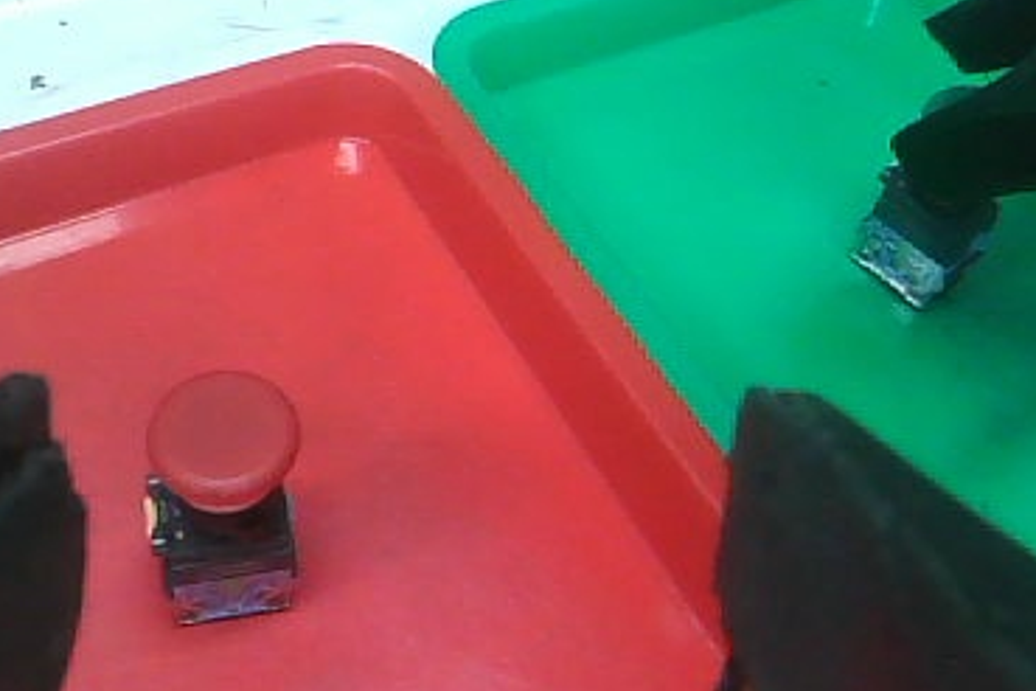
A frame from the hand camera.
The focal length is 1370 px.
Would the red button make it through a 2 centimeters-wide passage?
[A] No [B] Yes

[A]

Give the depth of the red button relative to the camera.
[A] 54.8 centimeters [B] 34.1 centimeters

[B]

